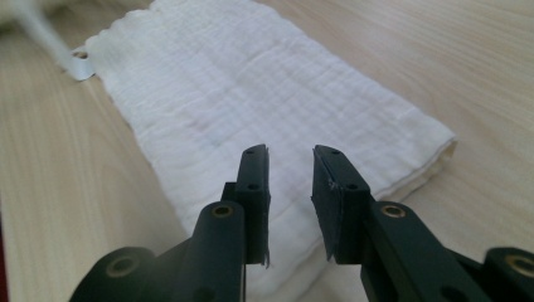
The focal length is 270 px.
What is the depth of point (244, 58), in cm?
20.6
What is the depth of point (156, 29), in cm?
25.1
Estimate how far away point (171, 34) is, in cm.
24.2
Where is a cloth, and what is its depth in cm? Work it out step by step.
Position in the image: (223, 84)
Edge pixels: (165, 193), (324, 49)
Size in pixels = √((324 - 165)² + (193 - 49)²) = 215 px
Physical size ≈ 14.4 cm
Distance from the camera = focal length × physical size / size in pixels = 270 × 14.4 / 215 = 18.1 cm
